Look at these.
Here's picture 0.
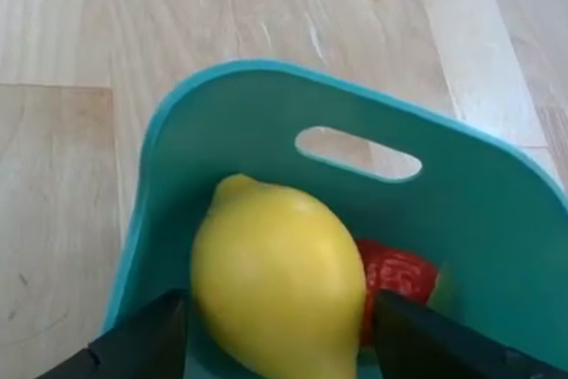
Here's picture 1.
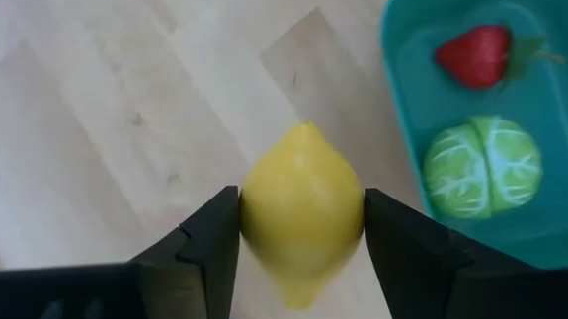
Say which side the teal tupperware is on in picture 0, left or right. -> Right.
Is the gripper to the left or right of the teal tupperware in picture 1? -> Left.
